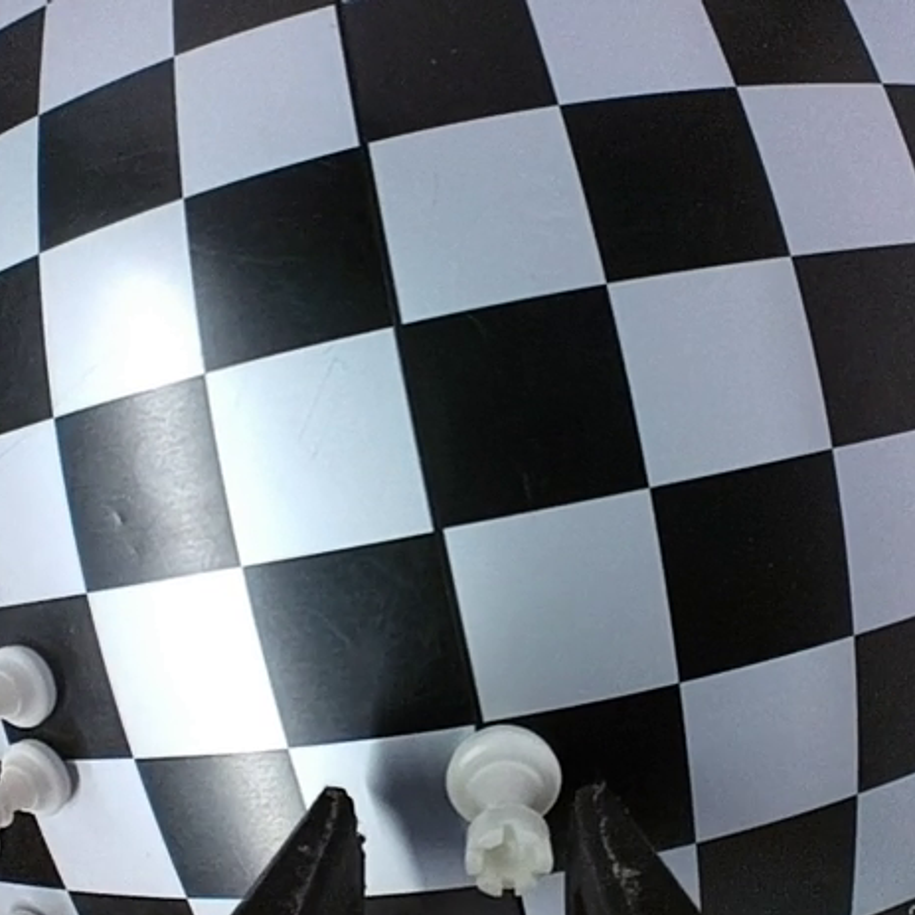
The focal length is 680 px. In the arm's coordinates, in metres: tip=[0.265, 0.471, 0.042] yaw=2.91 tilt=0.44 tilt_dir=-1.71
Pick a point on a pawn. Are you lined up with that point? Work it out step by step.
Pawn: at (34, 785)
Spot straight below the gripper: (464, 819)
Offset right in the picture: about -0.081 m
Offset up in the picture: about -0.006 m (as if seen from straight overhead; perspective puts the point's pixel above the landing spot)
Picture right, in the arm's axes = (cos(yaw), sin(yaw)) = (cos(2.91), sin(2.91)) = (-0.973, 0.230)
Picture up, in the arm's axes = (-sin(yaw), cos(yaw)) = (-0.230, -0.973)
Move = offset right * picture right + offset up * picture up = -0.081 * (-0.973, 0.230) + (-0.006) * (-0.230, -0.973) = (0.080, -0.013) m
Target = tip + move = (0.265, 0.471) + (0.080, -0.013) = (0.345, 0.458) m
Distance to move = sqrt(0.080^2 + (-0.013)^2) = 0.081 m
Lined up (within 0.02 m)? 0.081 >= 0.02, so no
